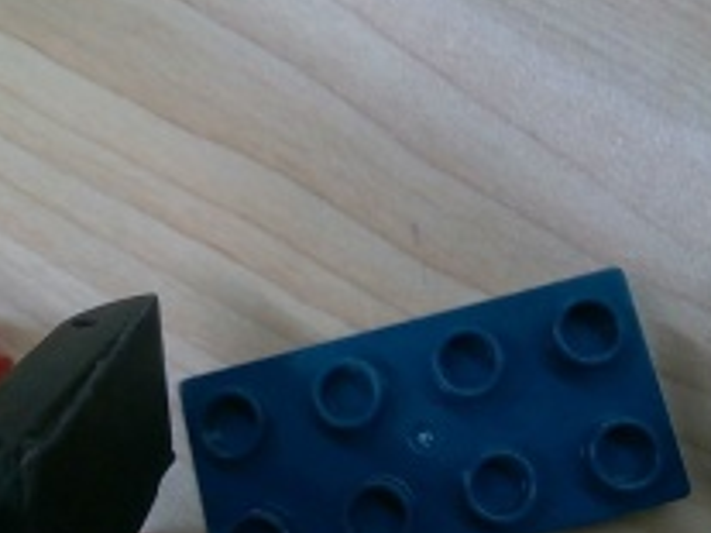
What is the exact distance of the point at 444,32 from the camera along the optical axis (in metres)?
0.119

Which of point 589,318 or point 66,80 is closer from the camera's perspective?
point 589,318

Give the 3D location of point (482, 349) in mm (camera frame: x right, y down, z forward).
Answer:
(17, 11, 98)

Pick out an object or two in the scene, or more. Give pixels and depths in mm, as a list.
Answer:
- dark blue brick (434, 431): 97 mm

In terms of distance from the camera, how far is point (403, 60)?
0.119 m

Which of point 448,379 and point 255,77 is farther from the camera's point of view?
point 255,77

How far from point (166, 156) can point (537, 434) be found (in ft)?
0.234

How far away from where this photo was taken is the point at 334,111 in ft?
0.389

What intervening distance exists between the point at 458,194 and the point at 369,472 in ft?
0.143

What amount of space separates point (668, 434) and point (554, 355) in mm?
17

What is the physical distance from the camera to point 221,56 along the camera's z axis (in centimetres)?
12.3

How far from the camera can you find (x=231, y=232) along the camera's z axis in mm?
117

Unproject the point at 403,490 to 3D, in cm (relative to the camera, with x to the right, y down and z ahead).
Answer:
(0.6, 2.8, 9.4)

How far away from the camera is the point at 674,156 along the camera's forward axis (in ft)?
0.363

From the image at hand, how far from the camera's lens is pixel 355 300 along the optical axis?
0.113 metres

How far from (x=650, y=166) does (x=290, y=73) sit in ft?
0.190

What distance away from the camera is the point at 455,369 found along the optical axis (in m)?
0.098
